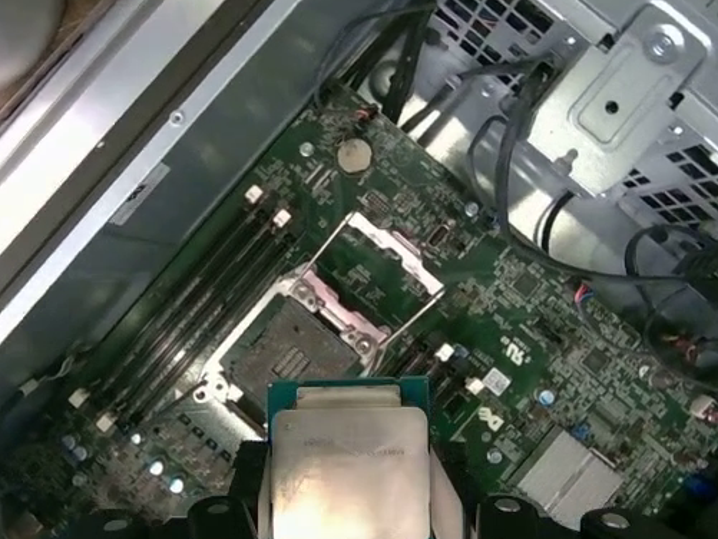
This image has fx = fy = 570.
[request] Camera distance of the spot at pixel (664, 175) in centimetres? Tell me briefly.
[reply] It's 30.6cm away.
[request] What is the distance between the camera and the spot at pixel (498, 347) in centimetres? Tell me briefly.
[reply] Depth: 33.2cm.
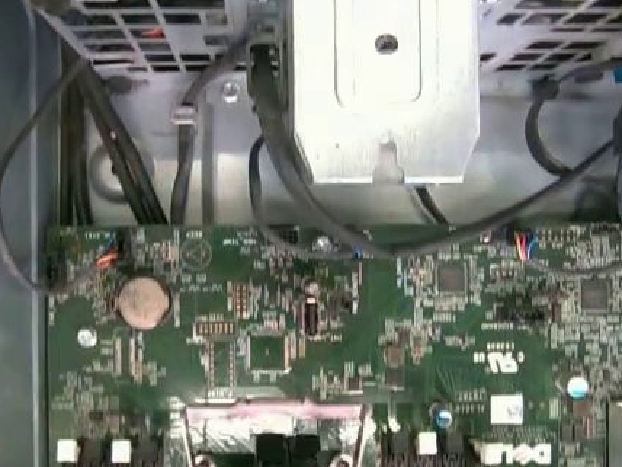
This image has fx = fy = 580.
[request] Camera distance of the spot at pixel (6, 198) in centimetres? Tell me briefly.
[reply] It's 19.1cm away.
[request] What is the distance between the camera and the spot at pixel (413, 297) in centimetres? Tell me briefly.
[reply] Depth: 23.5cm.
